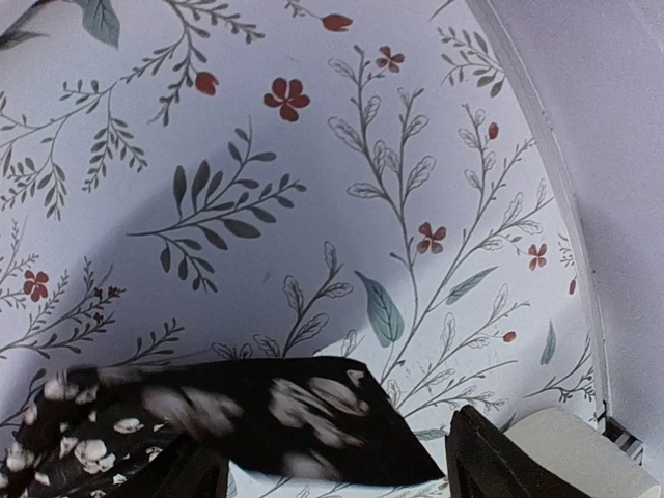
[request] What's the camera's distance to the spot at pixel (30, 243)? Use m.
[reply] 0.107 metres
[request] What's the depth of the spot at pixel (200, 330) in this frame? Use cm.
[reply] 12.7 centimetres
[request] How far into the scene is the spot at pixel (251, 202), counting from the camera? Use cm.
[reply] 12.5 centimetres
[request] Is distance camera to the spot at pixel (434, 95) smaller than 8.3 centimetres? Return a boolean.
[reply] False
